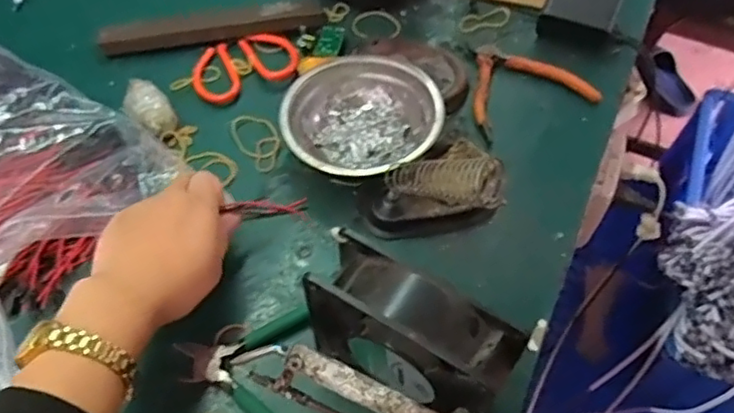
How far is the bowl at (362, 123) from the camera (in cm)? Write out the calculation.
Opposite edges: (279, 115), (445, 115)
Actual size parallel to the image plane ≈ 13.7 cm
Apparent size = 445 - 279 = 166 px
Focal length ≈ 610 px
Depth = focal length * actual size / apparent size = 610 * 13.7 / 166 = 50.3 cm
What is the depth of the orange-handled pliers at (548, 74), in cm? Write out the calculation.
Opposite edges: (472, 97), (602, 97)
Actual size parallel to the image plane ≈ 11.6 cm
Apparent size = 602 - 472 = 130 px
Depth = focal length * actual size / apparent size = 610 * 11.6 / 130 = 54.4 cm
